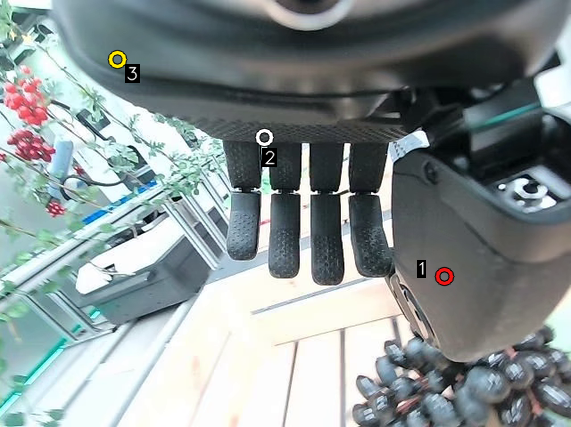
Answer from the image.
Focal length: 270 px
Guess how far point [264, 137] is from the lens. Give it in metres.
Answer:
About 0.09 m.
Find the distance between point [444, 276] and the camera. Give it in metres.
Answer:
About 0.07 m.
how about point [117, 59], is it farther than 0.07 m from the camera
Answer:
No.
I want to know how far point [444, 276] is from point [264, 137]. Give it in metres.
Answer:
About 0.07 m.
